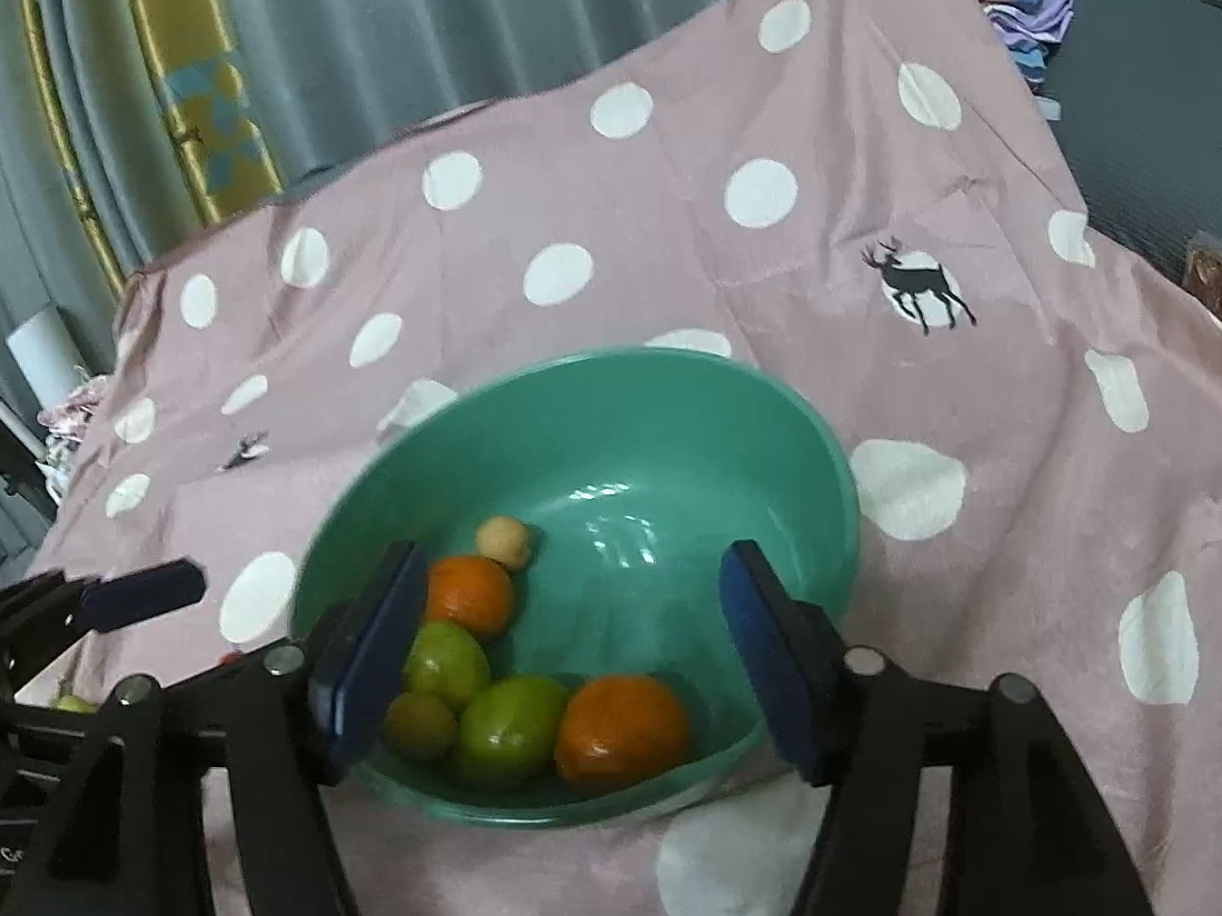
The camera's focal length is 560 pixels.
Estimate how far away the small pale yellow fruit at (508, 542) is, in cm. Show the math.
True size ~ 2.9 cm
Edge pixels: (478, 526), (531, 554)
Size in pixels = sqrt((531 - 478)**2 + (554 - 526)**2) = 60 px
Distance from the camera = focal length * true size / size in pixels = 560 * 2.9 / 60 = 27.1 cm
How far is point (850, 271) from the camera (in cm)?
38.6
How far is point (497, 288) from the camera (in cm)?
52.7
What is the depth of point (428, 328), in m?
0.520
